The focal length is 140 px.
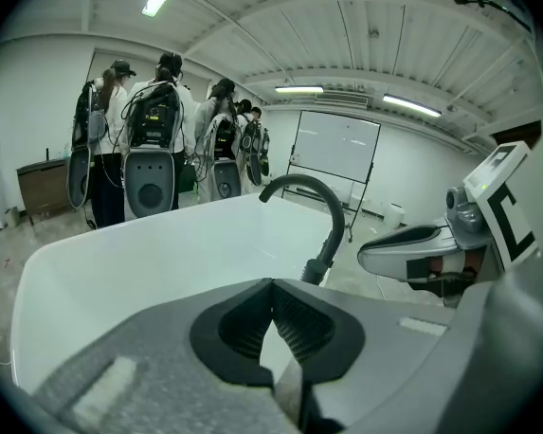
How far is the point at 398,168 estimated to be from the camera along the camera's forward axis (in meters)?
2.74

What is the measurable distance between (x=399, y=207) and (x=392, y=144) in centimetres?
157.0

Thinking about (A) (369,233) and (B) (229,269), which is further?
(A) (369,233)

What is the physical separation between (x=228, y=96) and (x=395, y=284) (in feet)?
7.99

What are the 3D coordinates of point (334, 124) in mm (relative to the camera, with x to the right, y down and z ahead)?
(893, -1303, 1718)

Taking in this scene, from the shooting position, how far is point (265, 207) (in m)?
1.12

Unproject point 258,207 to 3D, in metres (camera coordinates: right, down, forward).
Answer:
(-0.101, -0.076, 1.089)

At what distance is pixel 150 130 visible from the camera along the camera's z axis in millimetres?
635

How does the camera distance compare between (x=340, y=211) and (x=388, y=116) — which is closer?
(x=340, y=211)

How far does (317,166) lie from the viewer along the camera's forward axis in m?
2.00

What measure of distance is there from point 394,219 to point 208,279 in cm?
382.0

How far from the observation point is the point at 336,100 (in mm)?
2581

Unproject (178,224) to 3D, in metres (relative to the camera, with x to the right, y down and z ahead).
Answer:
(-0.460, 0.039, 0.638)

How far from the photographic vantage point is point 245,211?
1.00 metres

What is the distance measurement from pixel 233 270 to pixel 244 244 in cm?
20.3

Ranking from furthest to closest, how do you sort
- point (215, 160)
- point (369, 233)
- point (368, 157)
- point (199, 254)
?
point (369, 233) → point (368, 157) → point (215, 160) → point (199, 254)

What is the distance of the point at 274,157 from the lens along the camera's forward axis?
420.1 centimetres

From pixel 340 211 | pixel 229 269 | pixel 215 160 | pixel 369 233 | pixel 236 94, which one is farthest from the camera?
pixel 236 94

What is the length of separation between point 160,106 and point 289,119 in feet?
13.04

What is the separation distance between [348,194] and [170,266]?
3.82 metres

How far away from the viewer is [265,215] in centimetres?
113.3

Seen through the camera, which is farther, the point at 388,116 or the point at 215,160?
the point at 388,116

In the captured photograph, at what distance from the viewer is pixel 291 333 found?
3.12 inches
